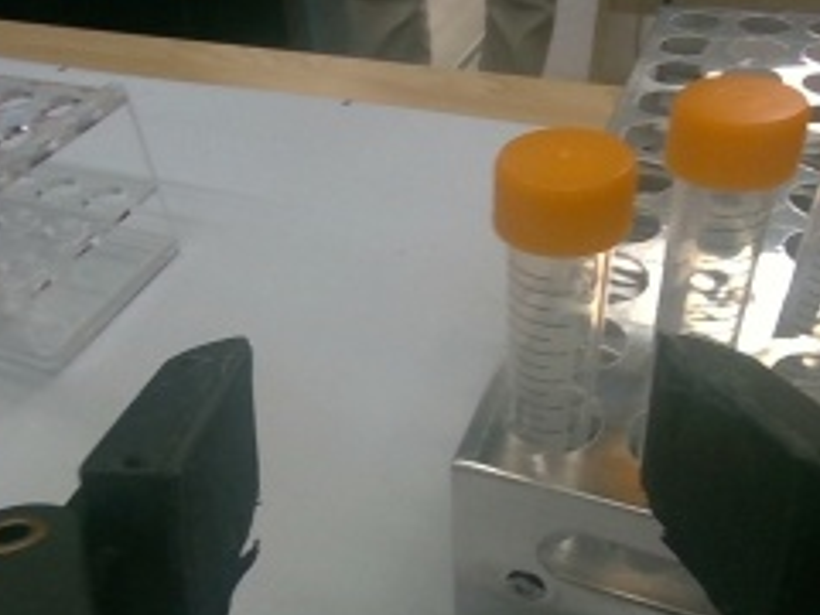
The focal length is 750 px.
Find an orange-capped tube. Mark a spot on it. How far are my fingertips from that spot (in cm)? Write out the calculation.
Where the fingertips would meet: pixel (457, 442), depth ≈ 11.2 cm
Orange-capped tube: pixel (562, 169), depth ≈ 10.6 cm
Forward = object depth - fingertip depth = 10.6 - 11.2 = -0.6 cm
Right of the fingertips ≈ 1.5 cm
Down from the fingertips ≈ -4.0 cm
Total distance = √(forward² + right² + down²) = √((-0.6)² + 1.5² + (-4.0)²) = 4.3 cm
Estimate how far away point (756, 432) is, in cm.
7.7
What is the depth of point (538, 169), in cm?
10.7
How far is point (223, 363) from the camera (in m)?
0.095
